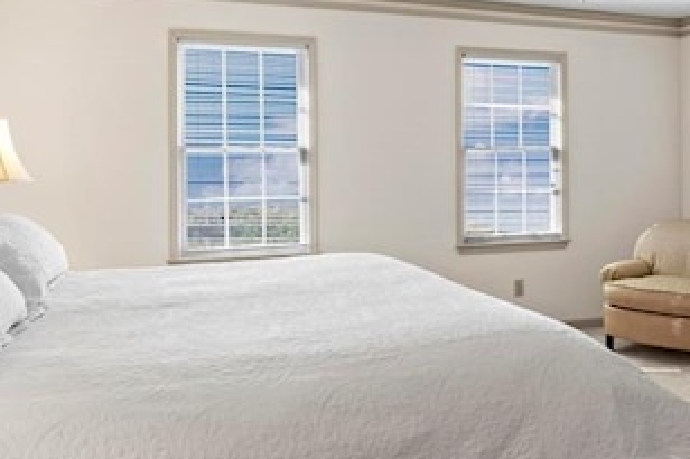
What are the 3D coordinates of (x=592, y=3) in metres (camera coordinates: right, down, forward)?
(1.84, -1.68, 5.03)

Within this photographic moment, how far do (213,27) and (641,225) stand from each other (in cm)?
363

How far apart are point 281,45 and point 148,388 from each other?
338 centimetres

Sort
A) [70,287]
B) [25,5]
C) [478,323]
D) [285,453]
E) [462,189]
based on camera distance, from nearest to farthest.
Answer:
[285,453]
[478,323]
[70,287]
[25,5]
[462,189]

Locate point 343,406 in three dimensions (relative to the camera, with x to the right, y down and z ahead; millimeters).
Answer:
(3, 401, 1658)

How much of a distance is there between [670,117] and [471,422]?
4.78 m

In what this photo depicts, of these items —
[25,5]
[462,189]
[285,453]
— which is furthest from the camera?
[462,189]

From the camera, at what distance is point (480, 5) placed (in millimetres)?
5001

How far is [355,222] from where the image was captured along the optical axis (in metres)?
4.88

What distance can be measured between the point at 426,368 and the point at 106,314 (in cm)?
117

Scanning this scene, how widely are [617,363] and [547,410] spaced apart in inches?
12.8

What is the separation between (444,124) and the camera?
5.05 metres

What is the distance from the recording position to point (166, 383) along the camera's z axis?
67.3 inches

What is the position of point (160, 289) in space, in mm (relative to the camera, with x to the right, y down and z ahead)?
(-704, 226, 2832)

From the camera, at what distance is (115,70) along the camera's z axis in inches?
172

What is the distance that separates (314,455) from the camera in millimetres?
1587

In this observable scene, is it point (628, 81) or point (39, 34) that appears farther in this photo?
point (628, 81)

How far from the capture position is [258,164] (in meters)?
4.76

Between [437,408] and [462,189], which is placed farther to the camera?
[462,189]

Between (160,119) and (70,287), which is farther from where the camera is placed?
(160,119)

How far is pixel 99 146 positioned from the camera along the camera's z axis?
14.4 ft

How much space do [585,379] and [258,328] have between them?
96cm

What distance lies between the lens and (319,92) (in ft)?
15.6
